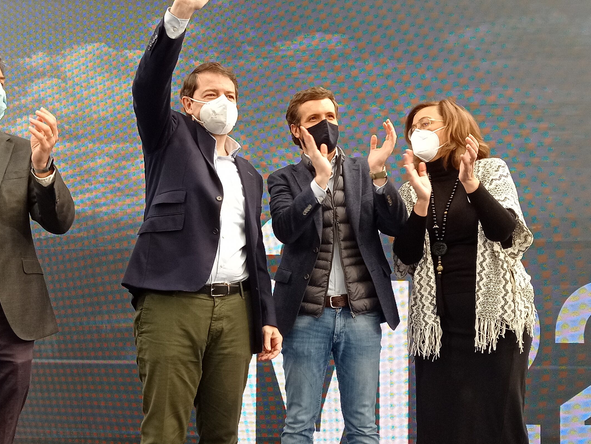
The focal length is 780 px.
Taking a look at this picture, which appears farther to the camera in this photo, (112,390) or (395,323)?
(112,390)

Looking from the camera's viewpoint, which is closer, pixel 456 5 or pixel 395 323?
pixel 395 323

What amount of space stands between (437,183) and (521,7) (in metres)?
1.39

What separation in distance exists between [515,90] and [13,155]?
235 centimetres

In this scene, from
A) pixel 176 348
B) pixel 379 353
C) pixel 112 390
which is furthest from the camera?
pixel 112 390

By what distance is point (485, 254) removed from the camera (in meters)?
2.65

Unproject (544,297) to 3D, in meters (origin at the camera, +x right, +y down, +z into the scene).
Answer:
(1.13, 0.35, 3.62)

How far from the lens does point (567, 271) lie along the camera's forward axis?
3642 mm

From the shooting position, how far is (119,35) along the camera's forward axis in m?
3.51

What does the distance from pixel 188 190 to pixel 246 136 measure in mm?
1237

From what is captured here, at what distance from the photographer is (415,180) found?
2571mm

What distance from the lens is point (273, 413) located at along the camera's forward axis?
347cm

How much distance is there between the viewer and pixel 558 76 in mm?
3723

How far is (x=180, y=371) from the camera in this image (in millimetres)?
2303

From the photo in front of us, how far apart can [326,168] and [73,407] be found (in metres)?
1.70

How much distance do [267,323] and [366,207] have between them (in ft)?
1.87

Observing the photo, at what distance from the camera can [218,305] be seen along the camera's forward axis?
237 cm

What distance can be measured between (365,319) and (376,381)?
226 millimetres

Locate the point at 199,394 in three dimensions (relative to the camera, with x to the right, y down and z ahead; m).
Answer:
(-0.30, 0.54, 2.42)

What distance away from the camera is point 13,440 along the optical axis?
2454 millimetres

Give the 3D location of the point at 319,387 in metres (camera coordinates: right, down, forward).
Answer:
(0.08, 0.58, 2.72)

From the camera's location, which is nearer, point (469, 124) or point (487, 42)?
point (469, 124)

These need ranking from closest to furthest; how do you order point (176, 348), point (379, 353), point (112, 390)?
1. point (176, 348)
2. point (379, 353)
3. point (112, 390)
